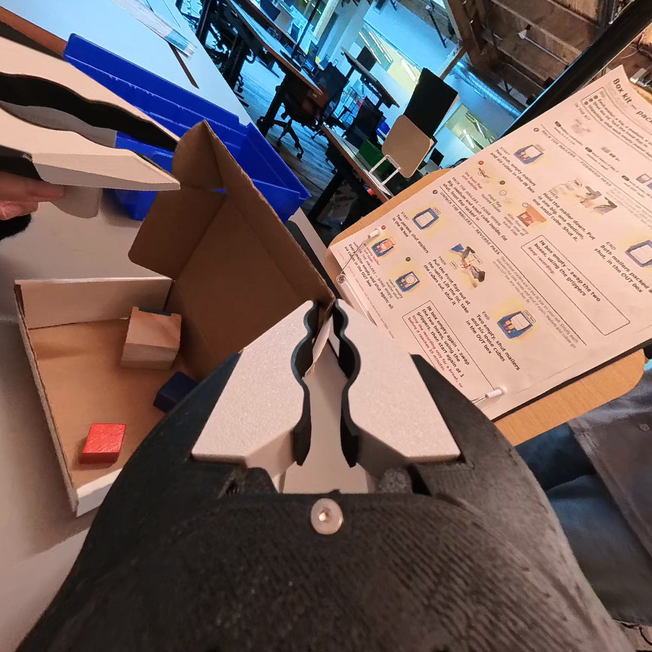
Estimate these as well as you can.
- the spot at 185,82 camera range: 0.680 meters.
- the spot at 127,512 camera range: 0.053 meters.
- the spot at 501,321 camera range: 0.316 meters.
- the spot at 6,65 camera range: 0.138 meters.
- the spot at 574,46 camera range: 3.946 meters.
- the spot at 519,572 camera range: 0.043 meters.
